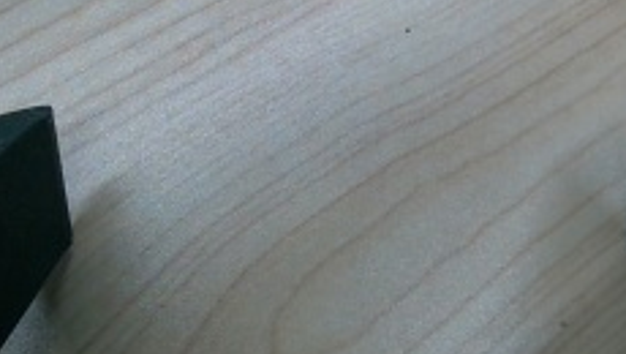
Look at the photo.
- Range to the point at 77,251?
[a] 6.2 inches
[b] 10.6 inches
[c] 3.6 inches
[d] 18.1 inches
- c
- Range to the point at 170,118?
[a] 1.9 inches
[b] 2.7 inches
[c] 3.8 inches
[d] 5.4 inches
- c
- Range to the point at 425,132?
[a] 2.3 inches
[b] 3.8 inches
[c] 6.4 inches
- b
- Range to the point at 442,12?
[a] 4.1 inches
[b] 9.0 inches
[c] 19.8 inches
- a
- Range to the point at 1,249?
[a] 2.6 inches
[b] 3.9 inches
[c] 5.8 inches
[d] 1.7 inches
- a
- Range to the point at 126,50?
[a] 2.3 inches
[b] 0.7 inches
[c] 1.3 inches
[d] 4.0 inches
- d
